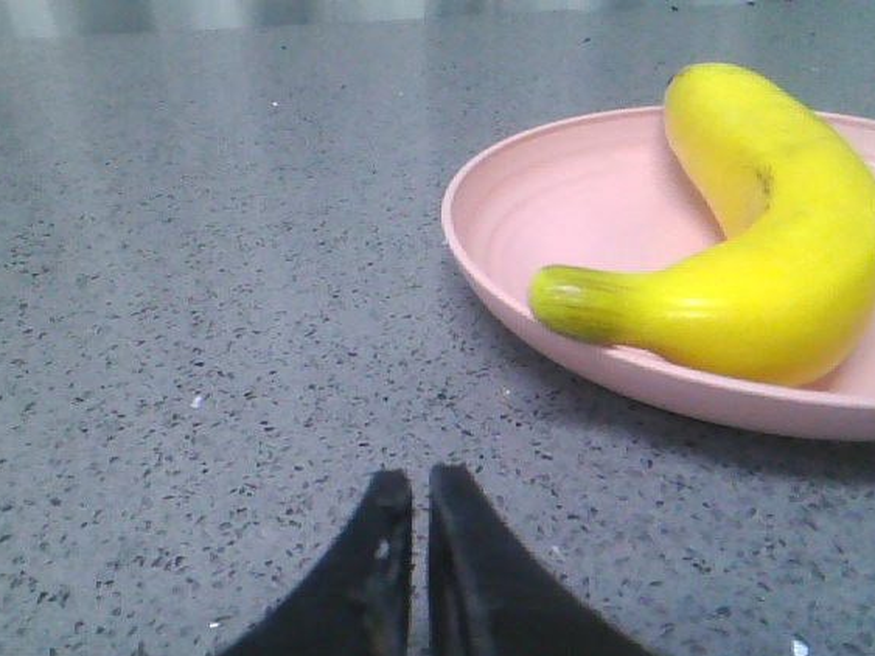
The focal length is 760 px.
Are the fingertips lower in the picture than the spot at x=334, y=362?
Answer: Yes.
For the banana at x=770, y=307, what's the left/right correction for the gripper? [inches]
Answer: Right 3.3 inches.
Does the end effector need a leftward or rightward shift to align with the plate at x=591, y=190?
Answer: Right.
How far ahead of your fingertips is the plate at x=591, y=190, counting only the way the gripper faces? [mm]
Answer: Approx. 216 millimeters.
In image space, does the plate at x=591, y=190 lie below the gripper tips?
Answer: No.
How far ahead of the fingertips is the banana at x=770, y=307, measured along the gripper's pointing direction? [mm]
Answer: Approx. 72 millimeters.
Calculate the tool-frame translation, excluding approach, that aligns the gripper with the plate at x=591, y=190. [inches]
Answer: Right 2.9 inches and up 0.8 inches.
